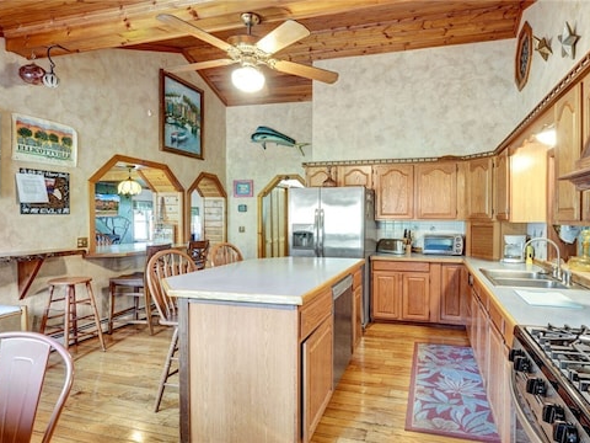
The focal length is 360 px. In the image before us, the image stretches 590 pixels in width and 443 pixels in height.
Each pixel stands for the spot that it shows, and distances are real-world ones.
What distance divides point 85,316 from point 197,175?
2.67 m

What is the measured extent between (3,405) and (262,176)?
537 centimetres

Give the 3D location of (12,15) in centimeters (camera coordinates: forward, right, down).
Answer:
(325, -235, -173)

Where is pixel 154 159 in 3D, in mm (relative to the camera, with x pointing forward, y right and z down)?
(5139, -1913, -855)

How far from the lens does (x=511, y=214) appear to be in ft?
10.3

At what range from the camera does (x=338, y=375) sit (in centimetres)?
268

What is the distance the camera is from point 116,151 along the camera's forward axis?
4576mm

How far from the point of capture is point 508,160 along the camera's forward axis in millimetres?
3221

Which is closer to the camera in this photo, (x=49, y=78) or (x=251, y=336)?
(x=251, y=336)

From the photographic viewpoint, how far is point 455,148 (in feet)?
14.7

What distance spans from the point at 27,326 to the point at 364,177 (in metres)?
3.79

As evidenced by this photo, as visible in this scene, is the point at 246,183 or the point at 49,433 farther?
the point at 246,183

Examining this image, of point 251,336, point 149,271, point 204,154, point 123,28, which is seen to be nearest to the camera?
point 251,336

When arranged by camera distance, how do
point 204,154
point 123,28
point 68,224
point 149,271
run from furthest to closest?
point 204,154 → point 68,224 → point 123,28 → point 149,271

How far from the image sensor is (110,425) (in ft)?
7.98

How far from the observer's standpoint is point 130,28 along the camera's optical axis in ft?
10.3

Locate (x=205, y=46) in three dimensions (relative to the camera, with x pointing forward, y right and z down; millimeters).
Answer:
(5300, -1258, -2519)

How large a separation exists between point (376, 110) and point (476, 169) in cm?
155

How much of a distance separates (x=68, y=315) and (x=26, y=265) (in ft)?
1.99

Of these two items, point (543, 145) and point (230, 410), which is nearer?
point (230, 410)

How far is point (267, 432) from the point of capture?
6.28 feet

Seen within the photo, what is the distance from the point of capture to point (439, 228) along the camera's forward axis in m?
4.67

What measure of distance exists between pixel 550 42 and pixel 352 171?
253 cm
